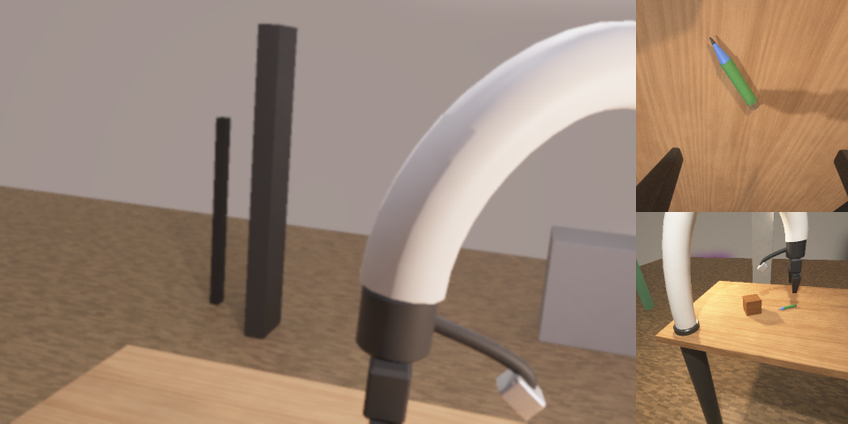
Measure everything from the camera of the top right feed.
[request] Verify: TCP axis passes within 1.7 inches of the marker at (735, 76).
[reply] yep
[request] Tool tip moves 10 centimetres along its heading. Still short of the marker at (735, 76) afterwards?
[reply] nope
